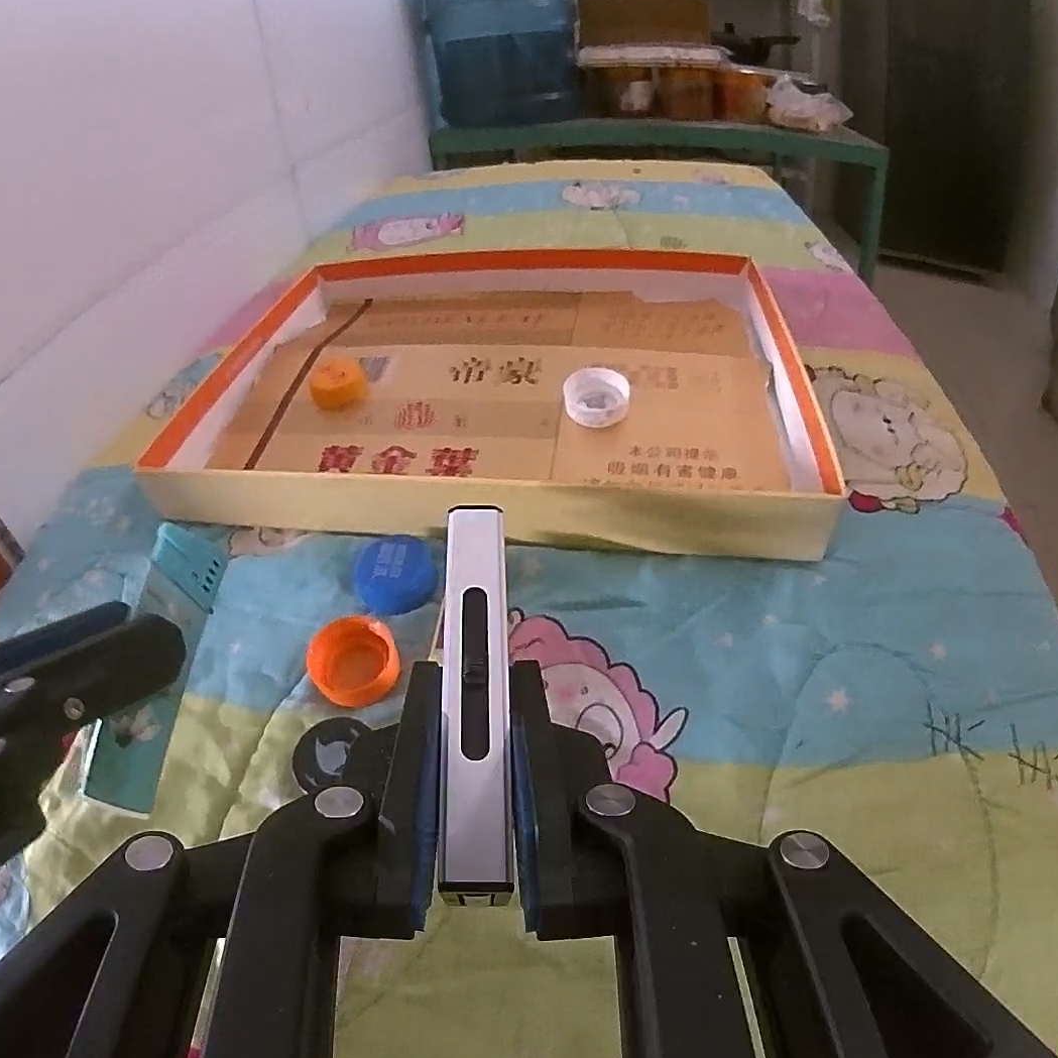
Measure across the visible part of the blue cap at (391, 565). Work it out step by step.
Physical size ≈ 2.9 cm
Opposite edges: (384, 538), (405, 613)
Size in pixels = √((405 - 384)² + (613 - 538)²) = 78 px
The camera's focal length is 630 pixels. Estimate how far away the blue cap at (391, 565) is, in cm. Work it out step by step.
Depth = focal length × physical size / size in pixels = 630 × 2.9 / 78 = 23.4 cm
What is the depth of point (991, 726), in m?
0.150
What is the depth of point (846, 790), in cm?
15.1
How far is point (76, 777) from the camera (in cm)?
18.1
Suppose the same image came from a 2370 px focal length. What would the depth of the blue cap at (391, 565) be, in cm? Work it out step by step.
Depth = focal length × physical size / size in pixels = 2370 × 2.9 / 78 = 88.1 cm
